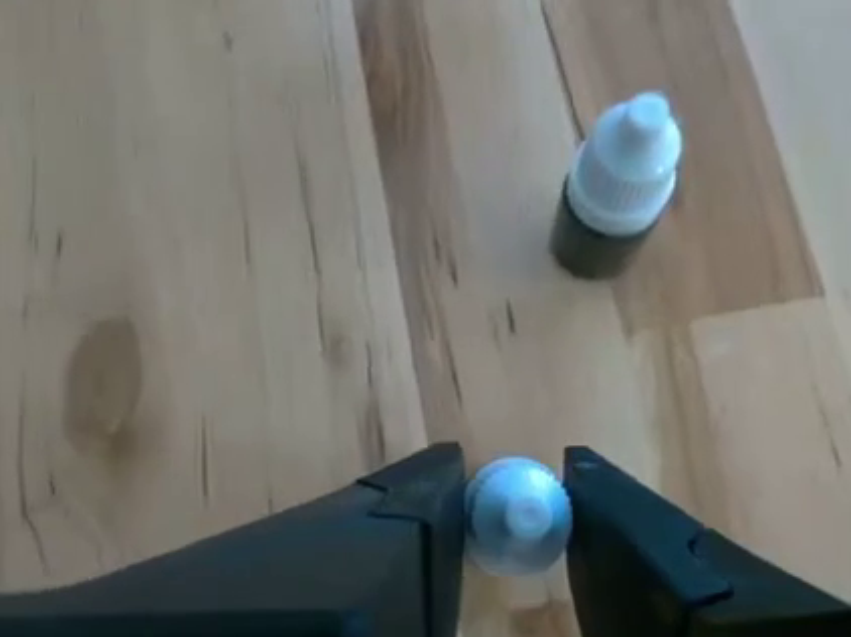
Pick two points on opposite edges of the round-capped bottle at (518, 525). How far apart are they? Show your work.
True span: about 1.7 cm
Edge pixels: (518, 456), (518, 575)
Span in pixels = 575 - 456 = 119 px
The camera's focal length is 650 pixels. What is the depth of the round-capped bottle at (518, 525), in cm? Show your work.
Distance = focal length * true span / span in pixels = 650 * 1.7 / 119 = 9.3 cm
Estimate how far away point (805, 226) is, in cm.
13.8
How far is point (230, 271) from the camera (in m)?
0.139
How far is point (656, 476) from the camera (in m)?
0.129
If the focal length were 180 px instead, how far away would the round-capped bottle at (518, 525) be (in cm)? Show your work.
Distance = focal length * true span / span in pixels = 180 * 1.7 / 119 = 2.6 cm
